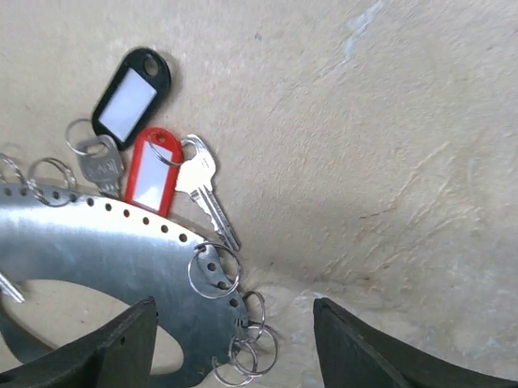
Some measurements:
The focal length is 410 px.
### If the right half of the photo were blacked out, could you still see the red key tag at (157, 159)?
yes

### Working up from the photo's lower edge, would the black-tagged key at (138, 89) be met sooner than the red key tag at (157, 159)?
no

